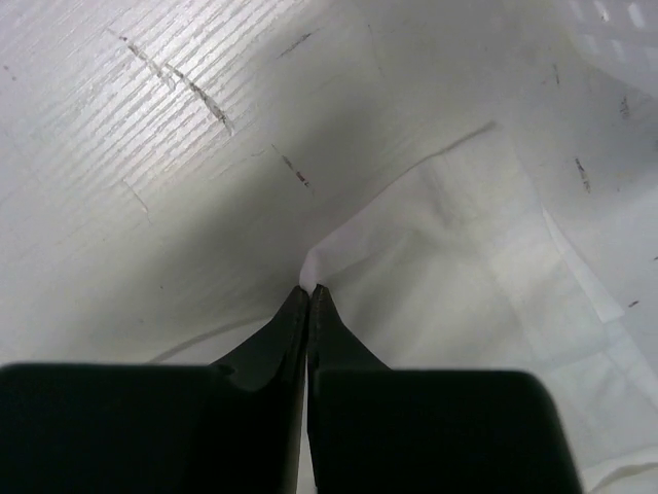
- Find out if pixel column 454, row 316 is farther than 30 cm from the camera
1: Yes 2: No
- 2
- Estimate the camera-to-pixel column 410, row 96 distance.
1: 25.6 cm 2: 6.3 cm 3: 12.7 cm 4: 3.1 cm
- 3
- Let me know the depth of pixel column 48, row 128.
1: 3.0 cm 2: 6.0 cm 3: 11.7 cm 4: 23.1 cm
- 3
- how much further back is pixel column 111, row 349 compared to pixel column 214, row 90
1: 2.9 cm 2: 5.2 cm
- 1
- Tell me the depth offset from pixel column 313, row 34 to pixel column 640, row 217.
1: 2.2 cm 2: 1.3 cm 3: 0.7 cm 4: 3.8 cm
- 4
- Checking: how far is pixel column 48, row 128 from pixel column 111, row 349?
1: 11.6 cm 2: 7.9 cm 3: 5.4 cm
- 2
